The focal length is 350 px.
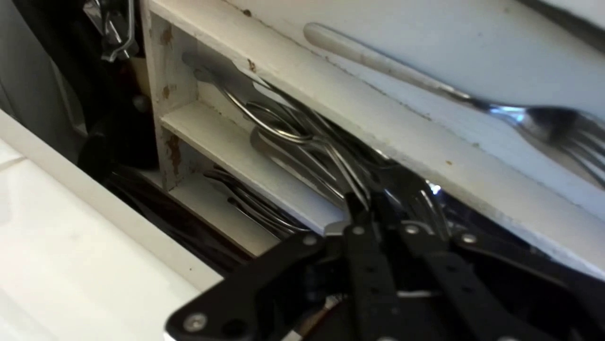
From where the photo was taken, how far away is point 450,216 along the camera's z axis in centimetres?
17.0

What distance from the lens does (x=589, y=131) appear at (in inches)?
5.81

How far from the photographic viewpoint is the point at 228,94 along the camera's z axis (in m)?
0.234

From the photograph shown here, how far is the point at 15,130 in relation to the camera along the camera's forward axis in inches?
7.32

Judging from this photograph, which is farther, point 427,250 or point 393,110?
point 393,110

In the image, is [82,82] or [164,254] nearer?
[164,254]

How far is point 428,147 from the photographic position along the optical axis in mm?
167

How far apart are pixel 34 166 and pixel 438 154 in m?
0.182

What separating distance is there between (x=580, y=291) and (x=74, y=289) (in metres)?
0.159

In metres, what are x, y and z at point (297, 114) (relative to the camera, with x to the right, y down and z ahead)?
(-0.004, -0.035, 0.206)

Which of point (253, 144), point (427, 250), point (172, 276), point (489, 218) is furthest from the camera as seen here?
point (253, 144)

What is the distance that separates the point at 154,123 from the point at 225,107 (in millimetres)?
52

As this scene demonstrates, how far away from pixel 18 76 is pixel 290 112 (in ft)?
0.748

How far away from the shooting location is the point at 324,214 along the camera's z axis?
8.87 inches

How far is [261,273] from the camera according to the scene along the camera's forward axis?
0.102m

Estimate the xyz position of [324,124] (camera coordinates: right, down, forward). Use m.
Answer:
(0.011, -0.027, 0.192)

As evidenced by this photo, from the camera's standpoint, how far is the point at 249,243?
28.9 cm

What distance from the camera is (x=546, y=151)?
0.160m

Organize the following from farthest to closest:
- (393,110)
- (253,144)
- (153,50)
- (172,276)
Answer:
(253,144)
(153,50)
(393,110)
(172,276)

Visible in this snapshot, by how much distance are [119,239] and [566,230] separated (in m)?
0.190

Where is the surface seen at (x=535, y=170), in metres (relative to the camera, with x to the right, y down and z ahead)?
(0.111, -0.001, 0.167)

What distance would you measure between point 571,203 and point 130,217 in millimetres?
208

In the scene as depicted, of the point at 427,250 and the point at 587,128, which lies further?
the point at 587,128
